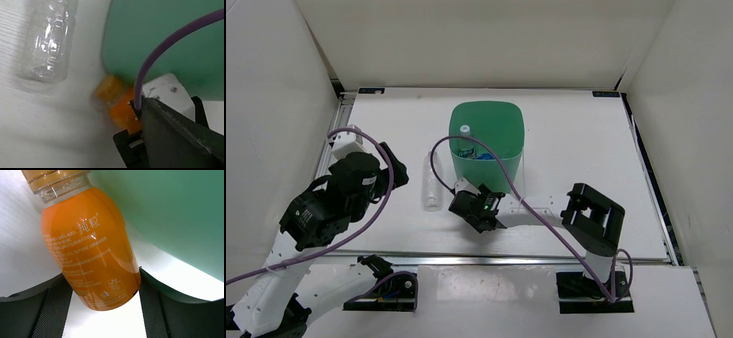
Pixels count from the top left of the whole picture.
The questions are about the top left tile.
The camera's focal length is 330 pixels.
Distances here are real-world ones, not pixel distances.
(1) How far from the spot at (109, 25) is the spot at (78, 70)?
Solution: 3.3 inches
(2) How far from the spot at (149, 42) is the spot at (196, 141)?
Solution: 11.2 inches
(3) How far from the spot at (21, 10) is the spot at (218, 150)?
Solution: 16.1 inches
